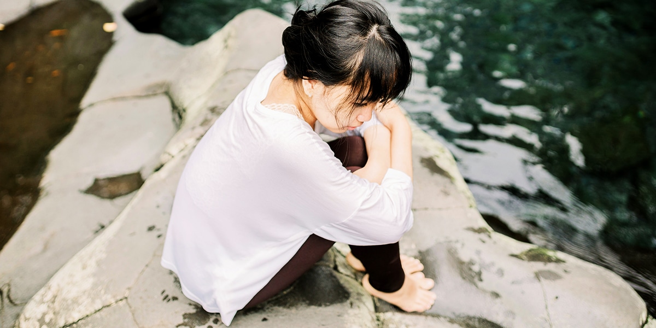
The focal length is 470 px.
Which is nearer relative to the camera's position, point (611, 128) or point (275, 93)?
point (275, 93)

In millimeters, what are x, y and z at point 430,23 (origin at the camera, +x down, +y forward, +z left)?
(-1520, 5113, -1107)

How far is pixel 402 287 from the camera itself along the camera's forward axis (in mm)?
2064

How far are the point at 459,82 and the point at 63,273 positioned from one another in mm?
3519

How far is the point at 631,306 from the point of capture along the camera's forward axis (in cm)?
208

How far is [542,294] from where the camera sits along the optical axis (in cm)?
214

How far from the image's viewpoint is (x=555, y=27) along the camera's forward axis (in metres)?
5.13

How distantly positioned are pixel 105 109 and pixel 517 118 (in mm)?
3385

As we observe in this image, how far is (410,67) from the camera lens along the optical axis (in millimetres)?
1466

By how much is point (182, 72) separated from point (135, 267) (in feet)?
7.33

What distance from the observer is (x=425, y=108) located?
4.14 meters

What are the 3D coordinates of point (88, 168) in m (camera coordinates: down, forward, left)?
(0.03, 3.27, 1.65)

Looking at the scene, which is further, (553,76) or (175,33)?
(175,33)

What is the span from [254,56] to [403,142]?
200 cm

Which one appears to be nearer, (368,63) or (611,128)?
(368,63)

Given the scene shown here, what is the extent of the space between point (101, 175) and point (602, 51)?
4.69 meters

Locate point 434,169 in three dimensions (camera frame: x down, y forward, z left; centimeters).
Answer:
(3, 283, -64)

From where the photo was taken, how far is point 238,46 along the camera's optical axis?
146 inches

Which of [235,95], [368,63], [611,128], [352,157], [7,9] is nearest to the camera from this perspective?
[368,63]

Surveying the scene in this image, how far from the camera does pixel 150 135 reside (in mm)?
3521

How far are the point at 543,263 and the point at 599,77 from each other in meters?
2.83

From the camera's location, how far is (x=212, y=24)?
18.9ft

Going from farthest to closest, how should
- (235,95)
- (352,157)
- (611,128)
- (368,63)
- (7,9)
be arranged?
(7,9) → (611,128) → (235,95) → (352,157) → (368,63)
